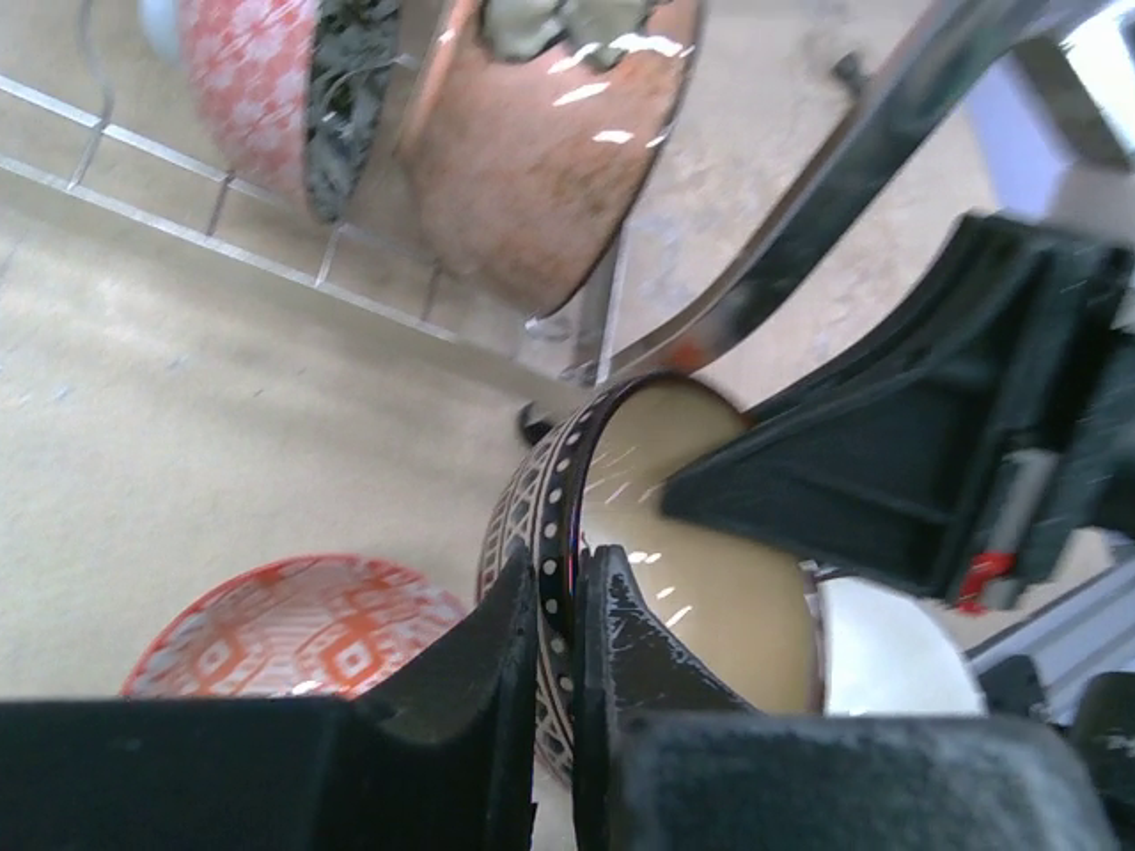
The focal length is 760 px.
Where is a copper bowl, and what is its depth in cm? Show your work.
Pixel: (534, 133)
Endpoints: (416, 85), (648, 169)
Span in pixels = sqrt((648 - 416)^2 + (169 - 85)^2) = 247 px
Physical span: about 7.3 cm
Depth = focal length * physical span / span in pixels = 760 * 7.3 / 247 = 22.5 cm
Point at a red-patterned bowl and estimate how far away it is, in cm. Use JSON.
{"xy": [314, 624], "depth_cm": 27.3}
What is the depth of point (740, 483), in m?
0.21
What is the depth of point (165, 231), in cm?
28.8
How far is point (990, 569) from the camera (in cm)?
19.6
